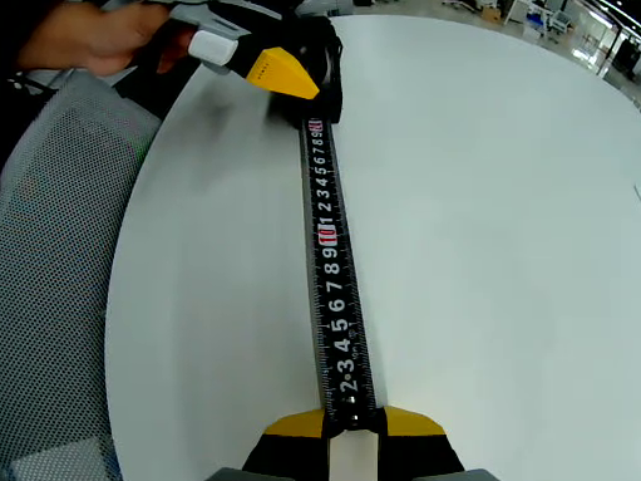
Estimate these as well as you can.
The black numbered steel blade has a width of 0.02 metres.
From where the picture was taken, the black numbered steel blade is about 0.12 metres away.
